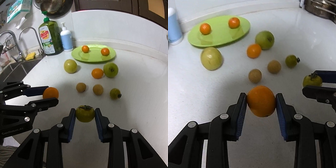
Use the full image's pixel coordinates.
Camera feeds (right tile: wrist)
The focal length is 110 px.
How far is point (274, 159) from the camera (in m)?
0.122
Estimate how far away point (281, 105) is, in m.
0.097
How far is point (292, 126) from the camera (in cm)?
7.3
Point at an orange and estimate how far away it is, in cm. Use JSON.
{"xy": [261, 101], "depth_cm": 10.7}
